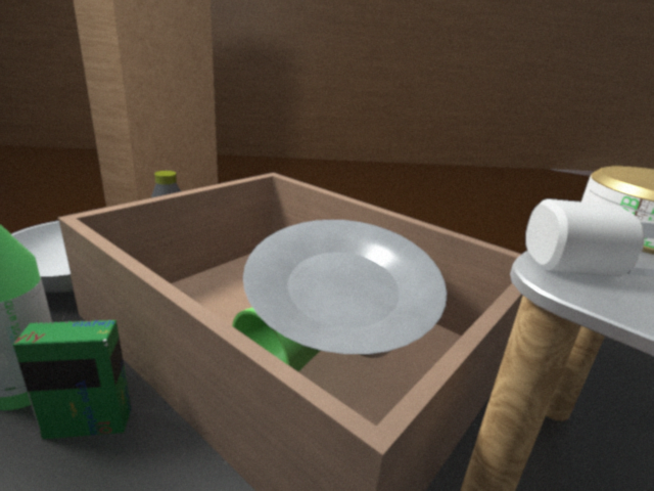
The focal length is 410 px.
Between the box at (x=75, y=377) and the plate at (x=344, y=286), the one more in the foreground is the box.
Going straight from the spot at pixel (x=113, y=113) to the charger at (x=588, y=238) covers 188.1 cm.
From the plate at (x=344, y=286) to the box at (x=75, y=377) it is 23.5 cm.
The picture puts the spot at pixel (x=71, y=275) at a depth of 45.3 cm.
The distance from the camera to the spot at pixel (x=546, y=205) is 20.8 cm.
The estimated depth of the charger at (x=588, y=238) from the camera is 19.0 cm.
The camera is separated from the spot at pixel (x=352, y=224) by 47.3 cm.
